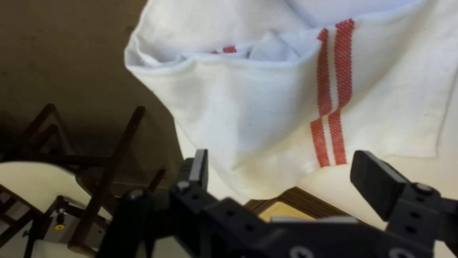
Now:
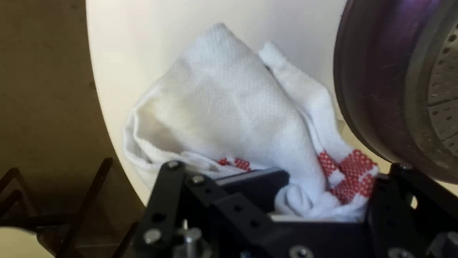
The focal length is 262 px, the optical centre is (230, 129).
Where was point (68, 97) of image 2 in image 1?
[104, 39]
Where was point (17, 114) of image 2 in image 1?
[53, 51]
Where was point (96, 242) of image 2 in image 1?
[124, 181]
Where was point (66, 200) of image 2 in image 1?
[98, 140]
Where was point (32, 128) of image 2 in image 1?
[67, 67]
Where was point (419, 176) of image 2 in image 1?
on the gripper
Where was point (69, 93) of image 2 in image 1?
[105, 35]
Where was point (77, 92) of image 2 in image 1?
[113, 35]
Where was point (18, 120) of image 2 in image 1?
[54, 57]
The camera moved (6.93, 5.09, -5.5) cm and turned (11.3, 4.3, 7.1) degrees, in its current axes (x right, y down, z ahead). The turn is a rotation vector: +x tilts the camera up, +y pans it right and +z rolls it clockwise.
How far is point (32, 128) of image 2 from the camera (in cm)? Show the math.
Match in image 1: (67, 67)
Lens distortion: small
With the camera's turn undone = (67, 67) rotated by (-11.3, -4.3, -7.1) degrees = (38, 140)
Shift in y = 140 - 128 = 12 px
Pixels from centre = 140 - 129 = 11 px
Depth = (focal length × move down - pixels from centre × move ahead) / shift = (262 × 5.09 - 11 × (-5.5)) / 12 = (1333.58 - (-60.5)) / 12 = 1394.08 / 12 = 116.2 cm
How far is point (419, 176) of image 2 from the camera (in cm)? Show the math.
Match in image 1: it moves with the camera, so can't triangulate
Depth by eye ≈ 12.2 cm
